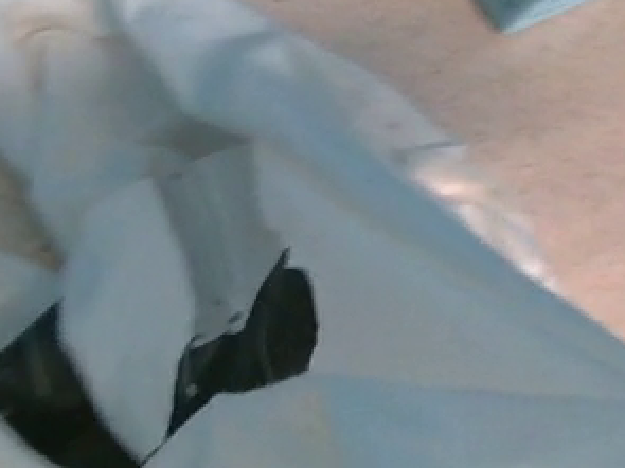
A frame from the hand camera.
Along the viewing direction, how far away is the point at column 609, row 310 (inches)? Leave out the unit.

18.9

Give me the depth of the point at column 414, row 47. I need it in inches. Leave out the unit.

19.6

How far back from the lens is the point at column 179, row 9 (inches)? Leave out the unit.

16.5

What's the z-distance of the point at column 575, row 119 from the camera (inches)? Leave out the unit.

21.3

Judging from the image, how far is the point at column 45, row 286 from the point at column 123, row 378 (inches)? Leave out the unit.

3.1

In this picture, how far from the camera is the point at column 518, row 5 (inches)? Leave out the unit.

20.3

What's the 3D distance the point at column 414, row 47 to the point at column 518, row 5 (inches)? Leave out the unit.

3.1

